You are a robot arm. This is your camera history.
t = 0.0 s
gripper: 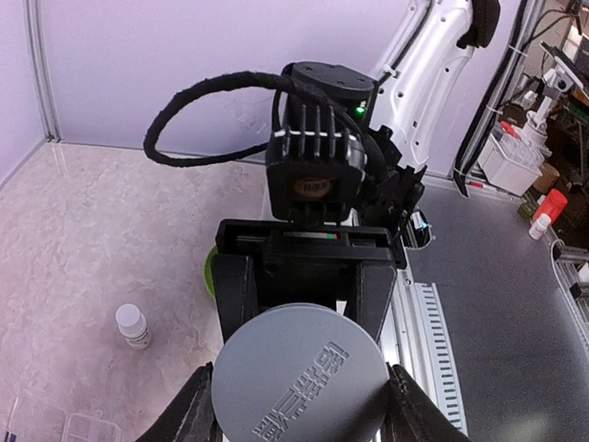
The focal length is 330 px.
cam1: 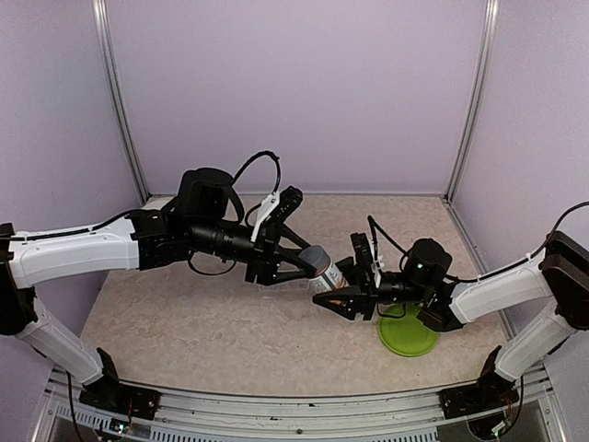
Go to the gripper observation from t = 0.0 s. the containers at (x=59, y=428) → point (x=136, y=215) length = 347 millimetres
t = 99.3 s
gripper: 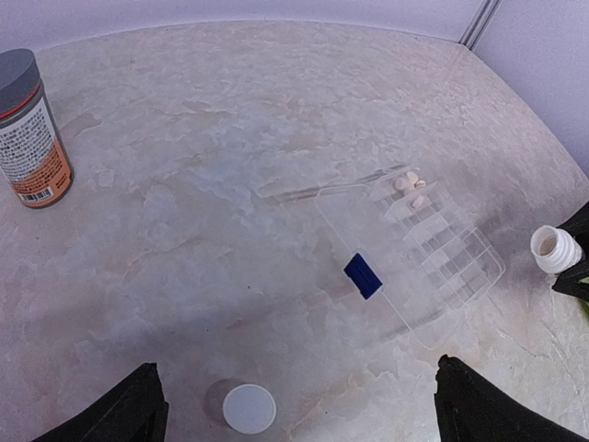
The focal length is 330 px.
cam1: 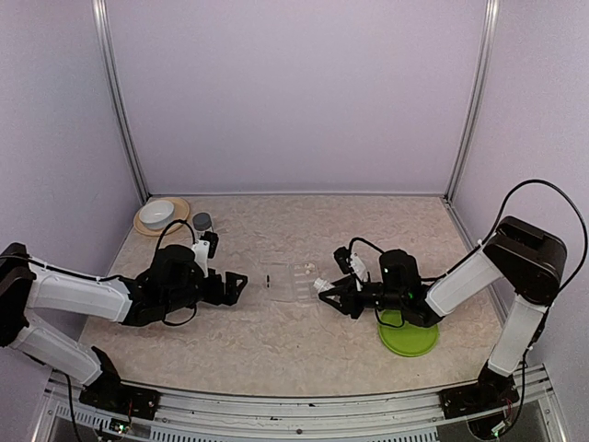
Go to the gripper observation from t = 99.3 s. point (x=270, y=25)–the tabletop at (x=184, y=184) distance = 325 millimetres
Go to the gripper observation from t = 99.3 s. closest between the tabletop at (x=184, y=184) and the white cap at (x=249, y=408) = the white cap
